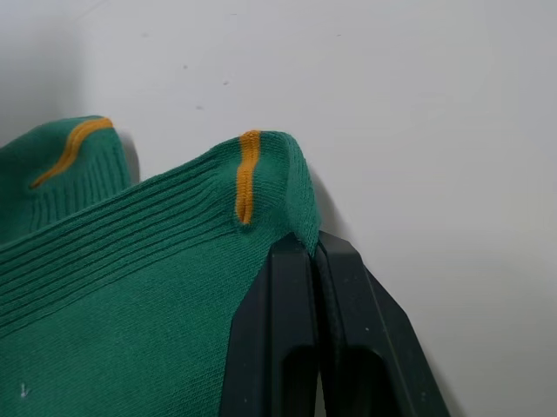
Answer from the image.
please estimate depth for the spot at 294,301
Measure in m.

0.063

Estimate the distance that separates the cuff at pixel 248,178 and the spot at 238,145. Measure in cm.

1.4

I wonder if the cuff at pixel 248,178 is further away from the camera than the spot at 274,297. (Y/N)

Y

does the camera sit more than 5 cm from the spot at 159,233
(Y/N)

Y

